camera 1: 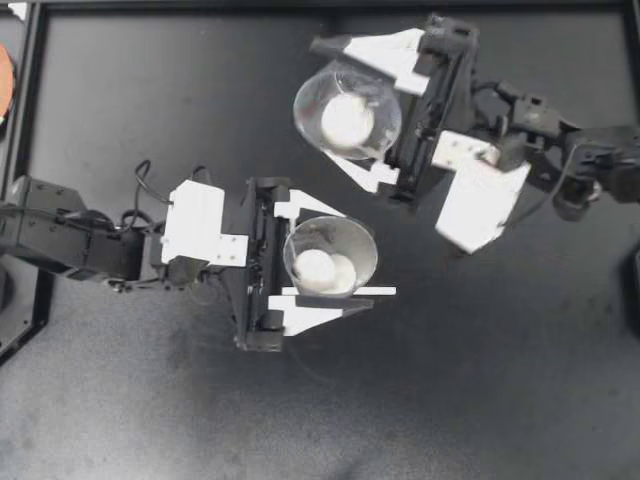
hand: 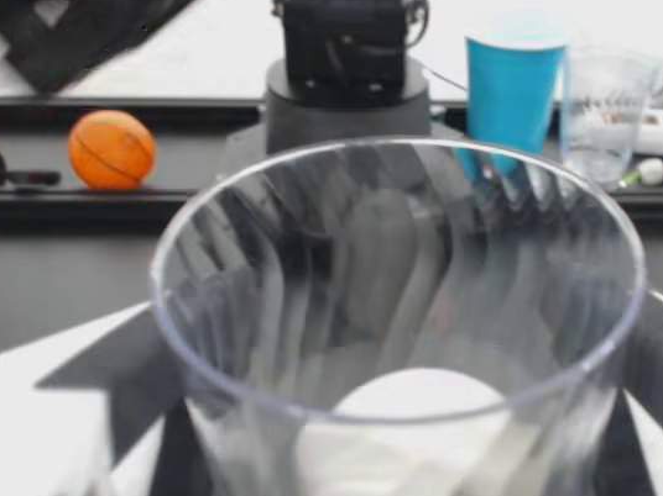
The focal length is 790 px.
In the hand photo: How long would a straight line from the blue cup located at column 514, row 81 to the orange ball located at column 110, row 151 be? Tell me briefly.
Just about 313 mm.
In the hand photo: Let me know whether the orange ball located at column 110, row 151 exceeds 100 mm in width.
no
